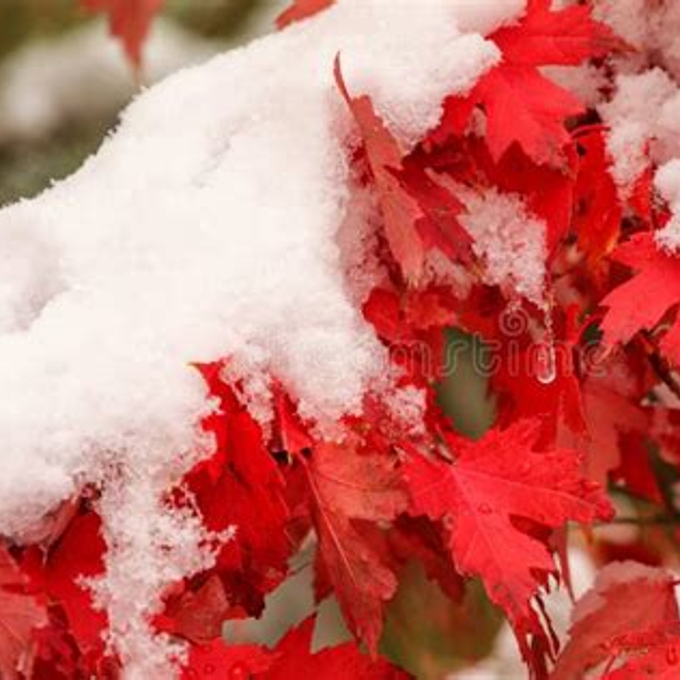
Operator: How far does the red maple leaf at <242, 498> extend at its longest?
Robot: ~8.6 centimeters.
Operator: What is the true 3D distance from the bright red leaf at <405, 194> to the pink-red leaf at <500, 502>?
Robot: ~11.6 centimeters.
Operator: distance camera the pink-red leaf at <500, 502>
Robot: ~60.7 centimeters.
Operator: What's the z-distance of the red maple leaf at <242, 498> from the camera?
Robot: ~60.1 centimeters.
